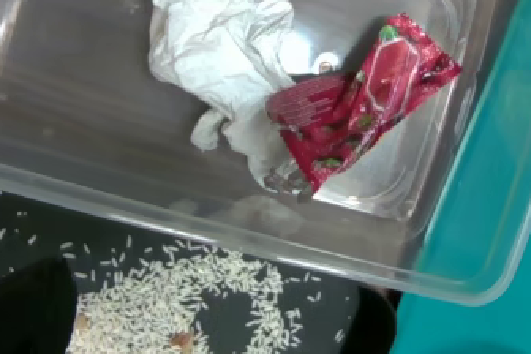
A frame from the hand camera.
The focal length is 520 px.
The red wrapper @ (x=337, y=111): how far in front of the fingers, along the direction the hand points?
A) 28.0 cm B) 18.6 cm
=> B
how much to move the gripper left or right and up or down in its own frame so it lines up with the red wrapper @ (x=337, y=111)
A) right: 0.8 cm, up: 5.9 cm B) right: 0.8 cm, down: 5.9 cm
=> B
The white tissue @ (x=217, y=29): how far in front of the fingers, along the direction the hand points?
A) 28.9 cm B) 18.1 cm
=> B
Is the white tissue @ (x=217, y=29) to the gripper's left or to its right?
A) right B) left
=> B
